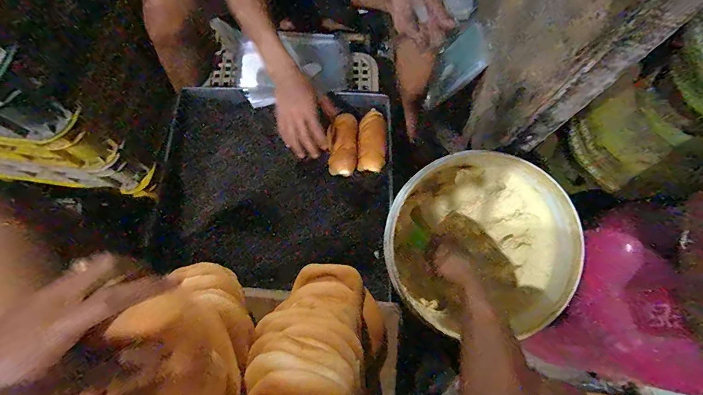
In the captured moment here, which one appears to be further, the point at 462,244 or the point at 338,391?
the point at 462,244

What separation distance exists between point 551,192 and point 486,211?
0.362ft

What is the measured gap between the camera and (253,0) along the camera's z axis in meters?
0.718

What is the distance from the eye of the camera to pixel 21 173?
72.5 cm

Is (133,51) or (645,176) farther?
(133,51)

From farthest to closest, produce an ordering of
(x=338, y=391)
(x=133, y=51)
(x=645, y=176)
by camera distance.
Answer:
(x=133, y=51) > (x=645, y=176) > (x=338, y=391)

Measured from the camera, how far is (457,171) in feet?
2.140

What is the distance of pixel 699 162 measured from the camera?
0.506 meters

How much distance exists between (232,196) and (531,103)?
0.544m

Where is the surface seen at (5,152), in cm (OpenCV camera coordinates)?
(-62.6, -8.2, 63.9)

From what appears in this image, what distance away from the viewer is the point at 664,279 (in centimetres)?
50.4

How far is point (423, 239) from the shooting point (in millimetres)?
696

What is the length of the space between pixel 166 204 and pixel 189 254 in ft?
0.326

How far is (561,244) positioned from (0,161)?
40.92 inches

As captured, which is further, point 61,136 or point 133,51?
point 133,51

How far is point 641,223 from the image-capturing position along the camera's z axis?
21.81 inches

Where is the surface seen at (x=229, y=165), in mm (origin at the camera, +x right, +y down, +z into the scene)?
(-230, -59, 665)

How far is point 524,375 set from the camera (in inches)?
21.46

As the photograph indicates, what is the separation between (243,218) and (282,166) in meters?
0.123

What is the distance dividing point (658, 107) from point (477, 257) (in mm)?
364

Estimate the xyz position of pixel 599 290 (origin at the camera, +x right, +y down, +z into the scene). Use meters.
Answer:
(0.401, 0.151, 0.572)

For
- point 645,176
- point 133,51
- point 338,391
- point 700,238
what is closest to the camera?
point 338,391

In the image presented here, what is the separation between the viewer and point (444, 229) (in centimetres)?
68.8
